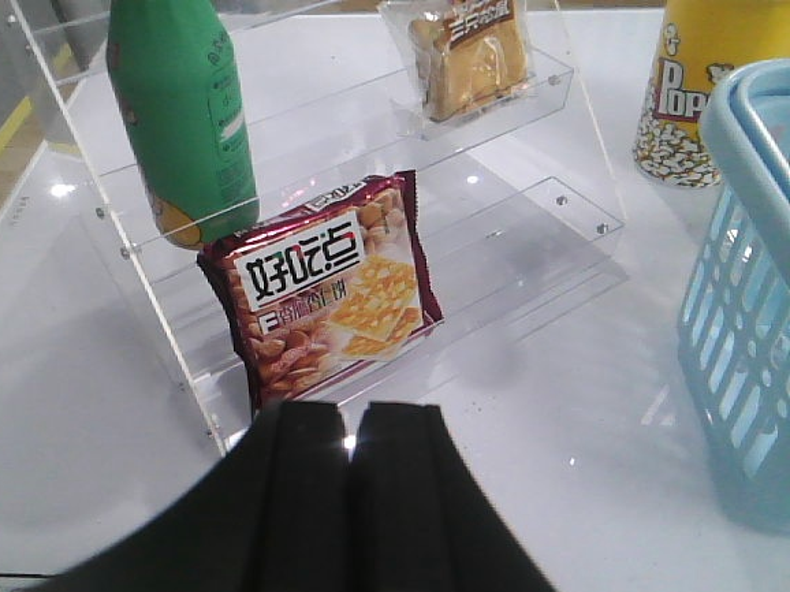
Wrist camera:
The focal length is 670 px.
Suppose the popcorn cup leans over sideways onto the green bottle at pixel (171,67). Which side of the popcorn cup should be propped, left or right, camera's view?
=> Left.
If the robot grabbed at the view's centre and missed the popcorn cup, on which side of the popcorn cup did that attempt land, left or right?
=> Left.
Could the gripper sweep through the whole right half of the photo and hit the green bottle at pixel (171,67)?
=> No.
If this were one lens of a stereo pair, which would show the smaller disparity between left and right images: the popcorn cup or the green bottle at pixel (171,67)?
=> The popcorn cup.
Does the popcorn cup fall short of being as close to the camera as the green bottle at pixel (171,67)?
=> Yes.
